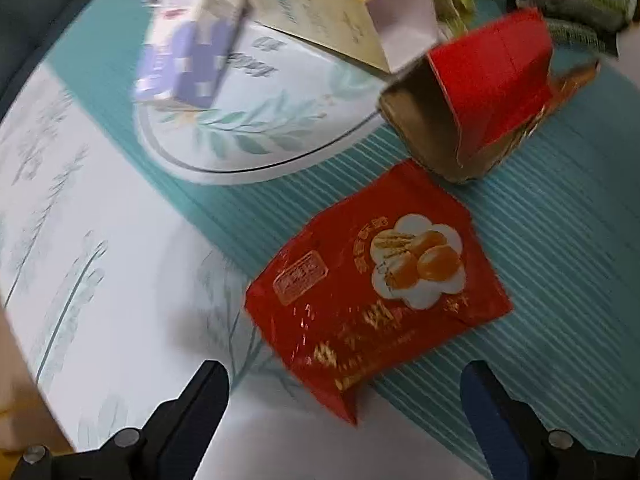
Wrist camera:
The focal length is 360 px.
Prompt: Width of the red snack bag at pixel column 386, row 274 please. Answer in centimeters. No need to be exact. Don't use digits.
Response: nine centimetres

